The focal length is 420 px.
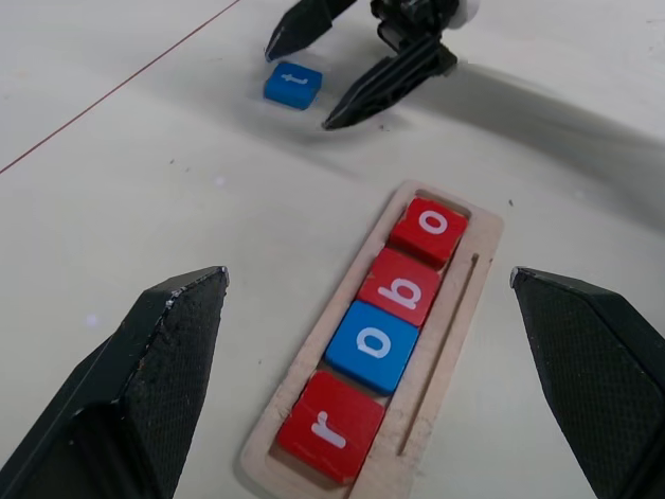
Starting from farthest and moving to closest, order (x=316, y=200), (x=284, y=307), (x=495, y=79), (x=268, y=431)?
(x=495, y=79)
(x=316, y=200)
(x=284, y=307)
(x=268, y=431)

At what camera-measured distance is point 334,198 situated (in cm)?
23.0

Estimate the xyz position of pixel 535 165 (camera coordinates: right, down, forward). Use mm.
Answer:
(125, -52, 256)

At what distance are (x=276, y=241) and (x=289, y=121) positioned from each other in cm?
9.0

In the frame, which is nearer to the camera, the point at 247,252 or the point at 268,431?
the point at 268,431

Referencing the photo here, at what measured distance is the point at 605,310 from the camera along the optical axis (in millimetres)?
71

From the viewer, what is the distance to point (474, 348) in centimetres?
18.6

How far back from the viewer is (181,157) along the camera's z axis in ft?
0.76

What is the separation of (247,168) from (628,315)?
0.20 metres

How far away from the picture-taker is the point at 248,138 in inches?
9.77

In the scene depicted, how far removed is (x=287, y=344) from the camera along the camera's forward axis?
0.18 m

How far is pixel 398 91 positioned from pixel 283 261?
119 millimetres

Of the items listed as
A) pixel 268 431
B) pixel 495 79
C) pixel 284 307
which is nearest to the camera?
pixel 268 431

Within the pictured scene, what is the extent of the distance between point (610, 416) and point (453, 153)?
0.21 meters

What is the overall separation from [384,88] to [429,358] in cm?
14.6

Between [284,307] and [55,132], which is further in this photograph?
[55,132]

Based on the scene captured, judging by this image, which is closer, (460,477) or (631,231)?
(460,477)

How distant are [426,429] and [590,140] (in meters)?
0.23

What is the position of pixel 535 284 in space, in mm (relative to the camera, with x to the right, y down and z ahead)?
(45, 8, 93)

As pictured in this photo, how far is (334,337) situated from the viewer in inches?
6.83

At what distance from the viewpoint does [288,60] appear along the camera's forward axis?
0.28 meters

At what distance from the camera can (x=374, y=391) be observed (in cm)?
16.7

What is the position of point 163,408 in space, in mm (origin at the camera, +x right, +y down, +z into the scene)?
(-28, 26, 69)
